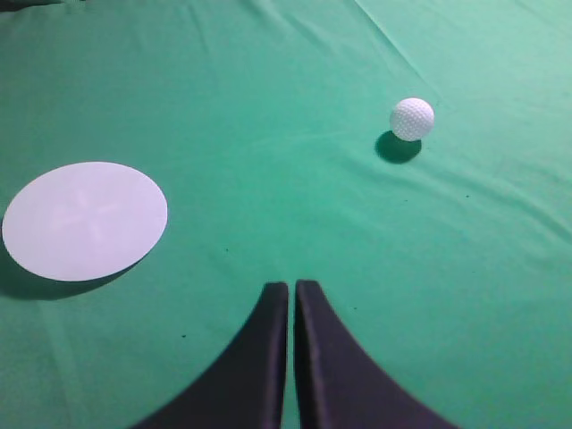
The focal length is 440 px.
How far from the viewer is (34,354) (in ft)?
0.92

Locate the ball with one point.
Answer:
[413,119]

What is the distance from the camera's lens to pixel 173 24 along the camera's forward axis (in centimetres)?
56.7

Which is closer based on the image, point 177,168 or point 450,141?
point 177,168

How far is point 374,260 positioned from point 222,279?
0.377 ft

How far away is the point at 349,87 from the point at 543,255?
0.832 feet

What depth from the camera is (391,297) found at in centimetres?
31.2

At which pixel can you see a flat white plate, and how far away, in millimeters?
(86,221), 344 millimeters

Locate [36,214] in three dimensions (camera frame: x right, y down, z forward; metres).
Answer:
(-0.192, 0.011, 0.342)

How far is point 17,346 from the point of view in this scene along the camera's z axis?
0.28m

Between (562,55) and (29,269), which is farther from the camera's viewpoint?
(562,55)

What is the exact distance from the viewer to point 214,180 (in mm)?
385

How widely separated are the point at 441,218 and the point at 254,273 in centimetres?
16.0

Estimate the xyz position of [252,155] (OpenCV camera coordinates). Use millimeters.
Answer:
(-31, -41, 407)

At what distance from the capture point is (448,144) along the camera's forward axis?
421 millimetres

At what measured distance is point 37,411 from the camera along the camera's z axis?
0.848 feet

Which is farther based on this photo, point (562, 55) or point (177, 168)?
point (562, 55)

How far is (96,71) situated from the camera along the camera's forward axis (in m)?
0.49

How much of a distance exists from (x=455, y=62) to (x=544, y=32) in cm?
15.1
